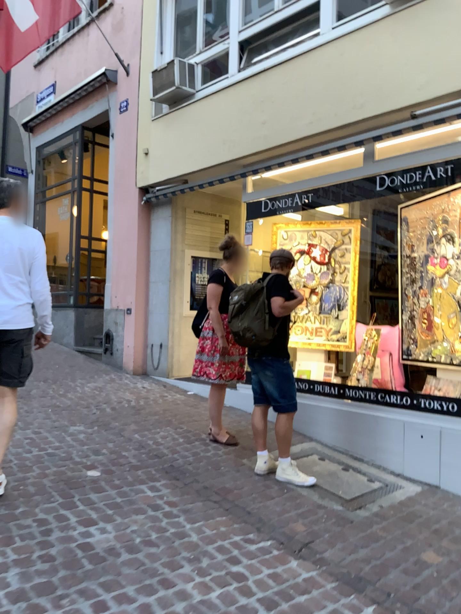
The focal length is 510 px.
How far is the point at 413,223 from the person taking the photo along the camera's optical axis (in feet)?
15.1

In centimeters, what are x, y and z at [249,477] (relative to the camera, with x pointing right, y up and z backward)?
(14, -126, -364)

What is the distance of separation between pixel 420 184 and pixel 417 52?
0.98 meters

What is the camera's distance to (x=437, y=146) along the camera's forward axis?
13.3 feet

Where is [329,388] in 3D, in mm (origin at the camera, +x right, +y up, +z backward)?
(906, -806, -4672)

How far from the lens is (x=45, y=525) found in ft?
8.59

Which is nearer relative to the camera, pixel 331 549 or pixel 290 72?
pixel 331 549

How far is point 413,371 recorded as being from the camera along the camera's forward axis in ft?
15.2

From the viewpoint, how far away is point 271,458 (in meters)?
3.83

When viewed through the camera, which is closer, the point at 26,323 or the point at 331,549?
the point at 331,549

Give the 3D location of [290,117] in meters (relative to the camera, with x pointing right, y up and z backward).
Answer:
(0.56, 1.68, -4.72)

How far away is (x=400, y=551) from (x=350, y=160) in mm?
3101

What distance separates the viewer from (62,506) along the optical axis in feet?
9.34

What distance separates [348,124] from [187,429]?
2947 millimetres

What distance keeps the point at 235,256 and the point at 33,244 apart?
1.83m

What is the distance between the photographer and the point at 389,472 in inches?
158

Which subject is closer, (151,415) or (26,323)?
(26,323)

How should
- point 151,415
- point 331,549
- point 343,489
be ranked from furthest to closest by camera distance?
point 151,415 → point 343,489 → point 331,549

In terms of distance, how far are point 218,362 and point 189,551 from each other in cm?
183

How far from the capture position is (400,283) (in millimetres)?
4727

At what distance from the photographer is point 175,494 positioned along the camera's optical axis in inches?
127

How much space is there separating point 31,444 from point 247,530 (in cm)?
167

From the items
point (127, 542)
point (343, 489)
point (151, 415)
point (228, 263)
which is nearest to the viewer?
point (127, 542)
